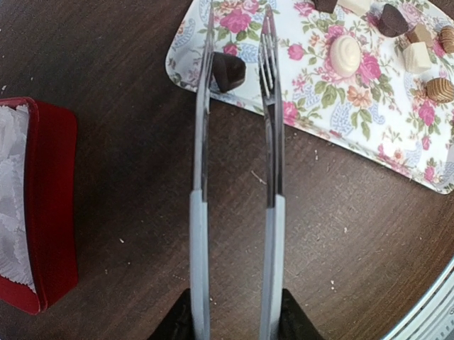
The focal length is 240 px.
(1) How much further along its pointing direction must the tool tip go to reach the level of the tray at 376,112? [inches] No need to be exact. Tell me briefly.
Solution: Still 5 inches.
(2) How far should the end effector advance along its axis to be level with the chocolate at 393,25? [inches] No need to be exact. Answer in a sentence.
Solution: That'd be 5 inches.
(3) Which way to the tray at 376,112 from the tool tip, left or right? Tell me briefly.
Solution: Right, that's it.
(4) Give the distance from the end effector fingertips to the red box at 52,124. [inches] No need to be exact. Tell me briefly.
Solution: 7 inches.
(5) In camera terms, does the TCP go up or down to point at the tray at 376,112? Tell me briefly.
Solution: Up in the wrist-cam view.
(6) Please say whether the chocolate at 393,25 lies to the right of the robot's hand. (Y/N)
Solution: Y
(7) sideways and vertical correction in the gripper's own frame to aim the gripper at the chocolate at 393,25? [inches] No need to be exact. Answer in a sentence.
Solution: Go 6 inches to the right and 6 inches up.
